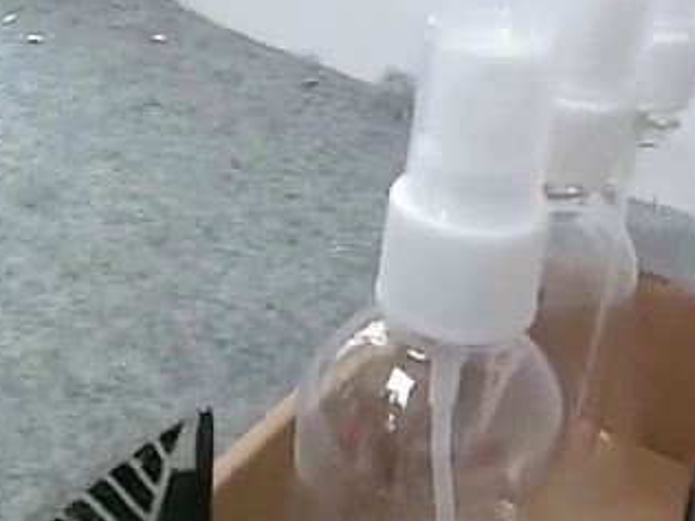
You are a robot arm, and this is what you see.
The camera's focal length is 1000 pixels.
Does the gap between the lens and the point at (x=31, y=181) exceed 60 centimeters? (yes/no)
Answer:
no
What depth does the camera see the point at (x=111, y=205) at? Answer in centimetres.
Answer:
Close to 40.5 centimeters.
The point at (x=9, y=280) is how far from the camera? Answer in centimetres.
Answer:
About 35.1 centimeters from the camera.
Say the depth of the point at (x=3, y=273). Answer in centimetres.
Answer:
I'd say 35.5 centimeters.
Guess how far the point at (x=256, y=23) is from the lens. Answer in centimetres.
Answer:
I'd say 60.8 centimeters.
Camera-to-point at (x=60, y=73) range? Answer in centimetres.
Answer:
50.5 centimeters.
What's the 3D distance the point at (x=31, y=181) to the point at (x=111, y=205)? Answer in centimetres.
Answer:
Around 3.9 centimeters, point to point.
